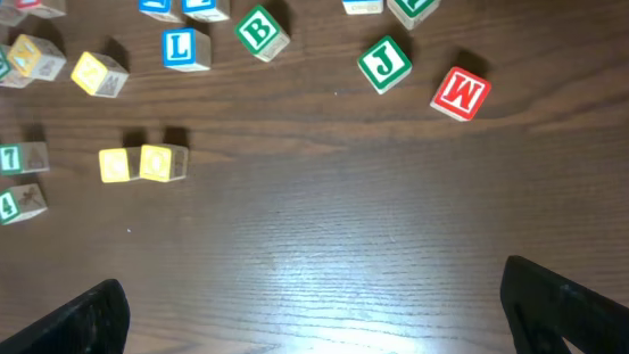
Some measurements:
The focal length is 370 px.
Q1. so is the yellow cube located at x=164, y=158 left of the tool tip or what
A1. yes

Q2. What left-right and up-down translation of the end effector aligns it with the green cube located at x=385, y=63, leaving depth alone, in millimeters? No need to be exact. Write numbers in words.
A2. right: sixty-one millimetres, then up: twenty-six millimetres

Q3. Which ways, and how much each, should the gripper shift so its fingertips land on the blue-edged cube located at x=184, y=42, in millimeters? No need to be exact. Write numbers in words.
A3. left: one hundred millimetres, then up: thirty-five millimetres, then forward: two hundred fifty-three millimetres

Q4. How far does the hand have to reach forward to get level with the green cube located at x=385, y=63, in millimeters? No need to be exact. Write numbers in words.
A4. two hundred ten millimetres

